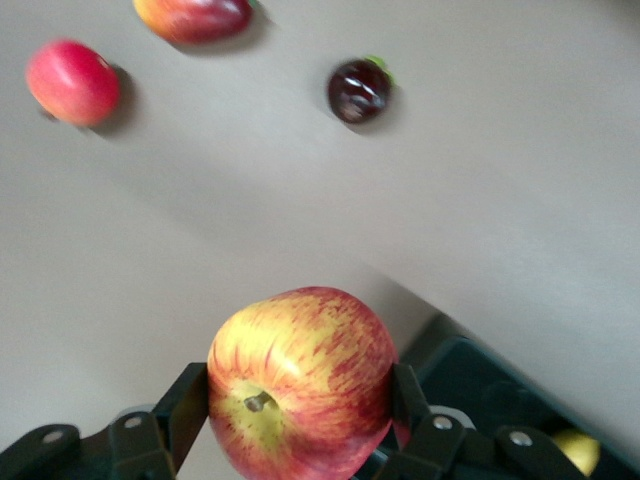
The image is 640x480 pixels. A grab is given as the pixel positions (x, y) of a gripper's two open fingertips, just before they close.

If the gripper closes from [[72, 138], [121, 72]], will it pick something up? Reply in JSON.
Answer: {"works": false, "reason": "slips"}

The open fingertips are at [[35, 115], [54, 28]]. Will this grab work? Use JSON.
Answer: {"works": false, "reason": "slips"}

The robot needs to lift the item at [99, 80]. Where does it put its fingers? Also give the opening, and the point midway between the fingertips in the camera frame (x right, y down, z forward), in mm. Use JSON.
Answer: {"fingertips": [[69, 128], [89, 41]], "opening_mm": 90, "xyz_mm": [-252, -164, 397]}

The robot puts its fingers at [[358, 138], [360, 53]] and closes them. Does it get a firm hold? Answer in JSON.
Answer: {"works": true}

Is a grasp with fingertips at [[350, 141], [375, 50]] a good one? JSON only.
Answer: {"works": true}

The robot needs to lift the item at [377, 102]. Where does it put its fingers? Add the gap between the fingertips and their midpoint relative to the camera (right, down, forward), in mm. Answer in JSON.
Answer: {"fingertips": [[319, 107], [402, 84]], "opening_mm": 83, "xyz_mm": [36, -145, 379]}

